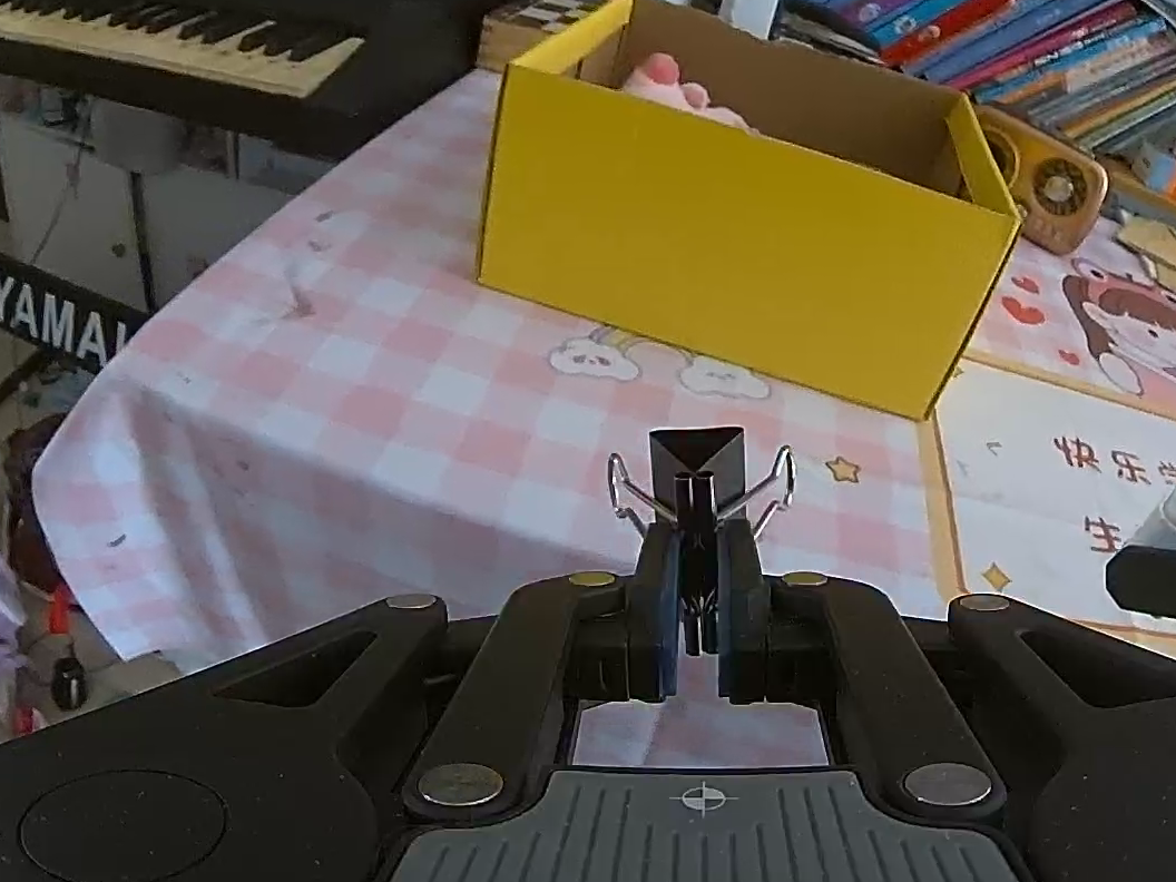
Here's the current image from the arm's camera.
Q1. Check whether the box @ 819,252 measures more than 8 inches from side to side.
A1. yes

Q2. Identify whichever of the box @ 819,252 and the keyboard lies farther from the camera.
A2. the keyboard

